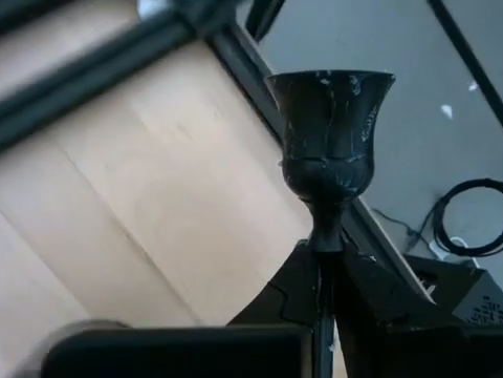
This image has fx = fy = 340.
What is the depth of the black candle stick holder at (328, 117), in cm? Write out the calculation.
Physical size ≈ 4.7 cm
Edge pixels: (330, 71), (337, 250)
Size in the image = √((337 - 330)² + (250 - 71)²) = 179 px
Distance = focal length × physical size / size in the image = 340 × 4.7 / 179 = 8.9 cm
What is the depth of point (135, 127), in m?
0.214
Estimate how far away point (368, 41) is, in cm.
118.6
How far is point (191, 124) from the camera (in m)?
0.224
